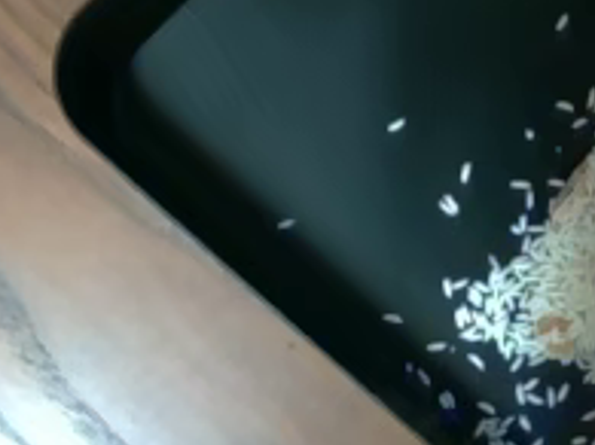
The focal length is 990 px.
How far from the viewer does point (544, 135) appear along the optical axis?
323 millimetres

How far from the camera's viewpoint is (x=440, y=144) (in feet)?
1.058

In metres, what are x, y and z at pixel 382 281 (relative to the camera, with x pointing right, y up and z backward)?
(0.029, -0.019, -0.322)

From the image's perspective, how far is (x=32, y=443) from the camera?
0.323 meters

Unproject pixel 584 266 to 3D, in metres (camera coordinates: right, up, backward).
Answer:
(0.096, -0.015, -0.322)

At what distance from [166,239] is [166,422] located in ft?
0.187

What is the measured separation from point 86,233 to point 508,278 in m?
0.133

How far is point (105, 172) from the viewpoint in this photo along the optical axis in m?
0.322

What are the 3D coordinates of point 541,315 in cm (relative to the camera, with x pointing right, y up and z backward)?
(8.1, -3.1, -32.2)

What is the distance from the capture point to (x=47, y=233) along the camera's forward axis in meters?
0.322

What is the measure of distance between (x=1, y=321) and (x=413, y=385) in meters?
0.127

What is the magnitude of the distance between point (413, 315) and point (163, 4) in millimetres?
125

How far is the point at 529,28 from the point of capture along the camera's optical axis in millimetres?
323

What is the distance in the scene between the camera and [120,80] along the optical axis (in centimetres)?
32.1

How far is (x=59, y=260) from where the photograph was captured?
32.2 cm

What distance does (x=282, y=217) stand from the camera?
32.2cm

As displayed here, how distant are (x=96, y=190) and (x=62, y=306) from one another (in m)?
0.037
